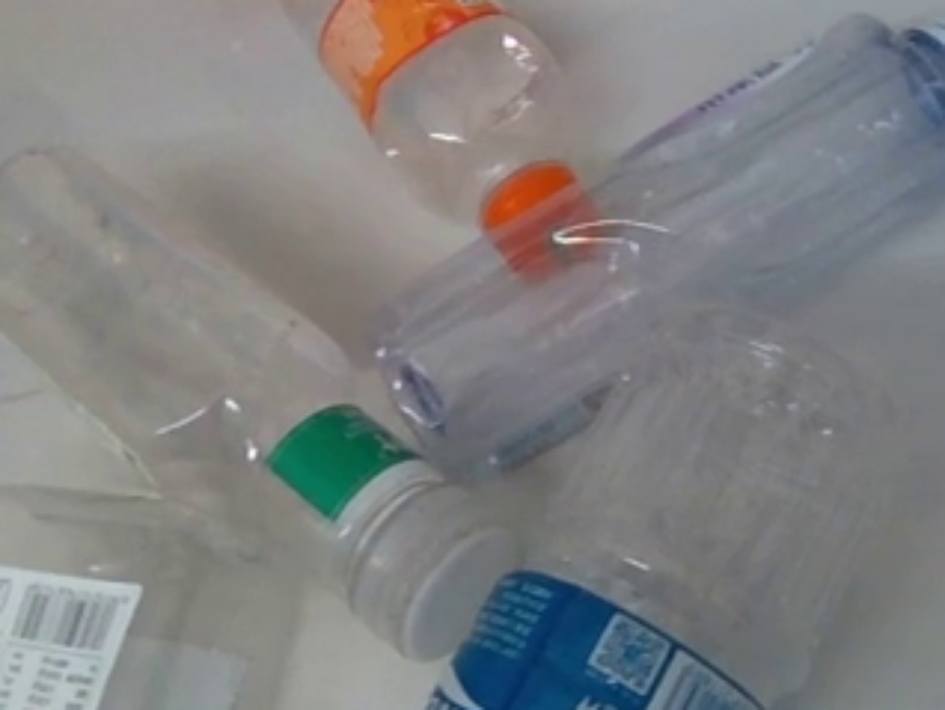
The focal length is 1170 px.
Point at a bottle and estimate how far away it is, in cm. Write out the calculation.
Position in the image: (818, 152)
Edge pixels: (656, 134), (760, 304)
Size in pixels = √((760 - 656)² + (304 - 134)²) = 199 px
Actual size ≈ 5.1 cm
Depth = focal length × actual size / size in pixels = 1170 × 5.1 / 199 = 30.0 cm
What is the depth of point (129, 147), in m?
0.460
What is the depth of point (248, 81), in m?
0.454
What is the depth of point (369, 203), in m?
0.394
